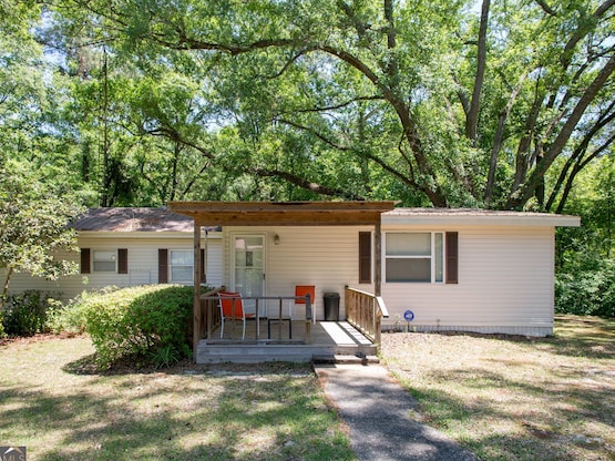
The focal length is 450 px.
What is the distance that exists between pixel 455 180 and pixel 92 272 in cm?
1279

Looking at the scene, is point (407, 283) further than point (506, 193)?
No

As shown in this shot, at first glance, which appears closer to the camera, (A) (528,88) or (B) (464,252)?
(B) (464,252)

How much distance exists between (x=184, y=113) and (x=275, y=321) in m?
12.4

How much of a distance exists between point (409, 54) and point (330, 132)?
4.31 m

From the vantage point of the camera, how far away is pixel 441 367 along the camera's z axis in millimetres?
7250

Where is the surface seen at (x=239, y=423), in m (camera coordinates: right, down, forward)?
(-0.73, 2.08, 4.82)

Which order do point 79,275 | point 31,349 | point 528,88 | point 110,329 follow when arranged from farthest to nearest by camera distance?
point 528,88 > point 79,275 > point 31,349 > point 110,329

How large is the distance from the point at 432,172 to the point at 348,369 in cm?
1145

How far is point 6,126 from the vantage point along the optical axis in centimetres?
1806

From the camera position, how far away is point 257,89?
47.9 feet

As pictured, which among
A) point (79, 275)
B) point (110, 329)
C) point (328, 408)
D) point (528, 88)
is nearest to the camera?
point (328, 408)

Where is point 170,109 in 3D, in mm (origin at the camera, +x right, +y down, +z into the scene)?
(-5737, -5067, 18787)

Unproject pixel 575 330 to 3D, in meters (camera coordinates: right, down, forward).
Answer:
(6.95, 2.60, 11.55)

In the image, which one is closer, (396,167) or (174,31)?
(174,31)

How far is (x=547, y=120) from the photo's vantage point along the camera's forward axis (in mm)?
16876

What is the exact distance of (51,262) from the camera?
37.6ft

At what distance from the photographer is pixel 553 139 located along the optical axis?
17.9 metres

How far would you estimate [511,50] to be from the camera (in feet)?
53.7

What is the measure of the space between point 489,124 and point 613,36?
524 cm

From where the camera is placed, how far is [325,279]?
34.7 feet

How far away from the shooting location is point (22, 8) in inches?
571

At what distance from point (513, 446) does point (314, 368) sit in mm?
3423
